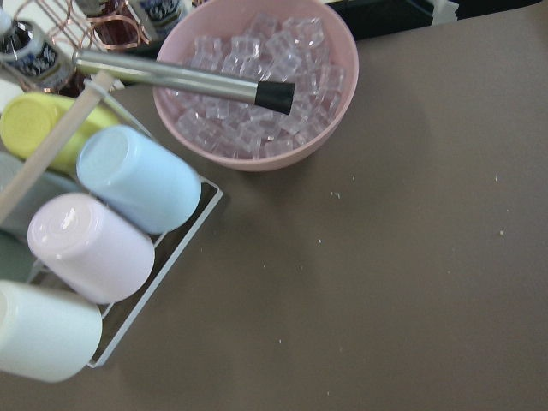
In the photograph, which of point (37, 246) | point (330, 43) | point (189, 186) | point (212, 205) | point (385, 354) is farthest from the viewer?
point (212, 205)

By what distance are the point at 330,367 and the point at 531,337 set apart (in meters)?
0.191

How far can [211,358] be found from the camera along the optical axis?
0.407m

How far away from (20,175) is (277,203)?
0.245 m

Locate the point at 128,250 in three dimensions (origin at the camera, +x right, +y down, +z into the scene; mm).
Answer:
(-119, 35, 325)

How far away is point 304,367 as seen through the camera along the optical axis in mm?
393

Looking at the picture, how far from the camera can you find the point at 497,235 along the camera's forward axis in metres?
0.404

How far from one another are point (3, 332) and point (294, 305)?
249mm

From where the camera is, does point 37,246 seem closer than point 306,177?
Yes

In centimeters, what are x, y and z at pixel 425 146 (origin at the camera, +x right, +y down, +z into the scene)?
(16.7, -6.7, 44.1)

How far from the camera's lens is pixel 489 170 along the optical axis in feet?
1.389

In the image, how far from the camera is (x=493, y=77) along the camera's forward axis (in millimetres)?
453

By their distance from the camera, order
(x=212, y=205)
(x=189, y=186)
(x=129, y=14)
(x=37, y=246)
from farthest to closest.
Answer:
(x=129, y=14)
(x=212, y=205)
(x=189, y=186)
(x=37, y=246)

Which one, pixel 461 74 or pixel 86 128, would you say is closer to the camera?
pixel 86 128

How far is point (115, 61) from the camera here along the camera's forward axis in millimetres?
366

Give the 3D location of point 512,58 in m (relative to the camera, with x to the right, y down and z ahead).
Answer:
(0.273, -0.172, 0.456)

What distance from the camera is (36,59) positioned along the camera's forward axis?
1.543 feet

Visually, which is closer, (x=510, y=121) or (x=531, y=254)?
(x=531, y=254)

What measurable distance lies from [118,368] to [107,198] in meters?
0.208

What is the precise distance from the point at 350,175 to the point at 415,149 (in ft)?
0.253

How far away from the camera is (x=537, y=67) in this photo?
449mm

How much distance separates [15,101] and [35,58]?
0.184m

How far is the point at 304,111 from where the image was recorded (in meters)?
0.416
